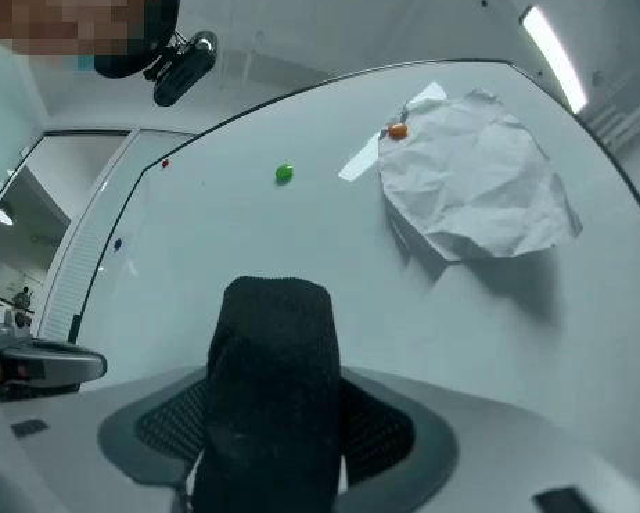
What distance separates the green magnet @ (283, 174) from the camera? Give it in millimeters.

308

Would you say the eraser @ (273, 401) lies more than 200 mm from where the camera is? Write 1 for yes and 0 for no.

0

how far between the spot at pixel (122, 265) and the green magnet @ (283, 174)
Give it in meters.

0.435

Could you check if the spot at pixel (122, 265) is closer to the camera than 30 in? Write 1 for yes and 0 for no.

1

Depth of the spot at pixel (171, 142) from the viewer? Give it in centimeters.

99.8

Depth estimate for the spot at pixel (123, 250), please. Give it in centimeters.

38.5

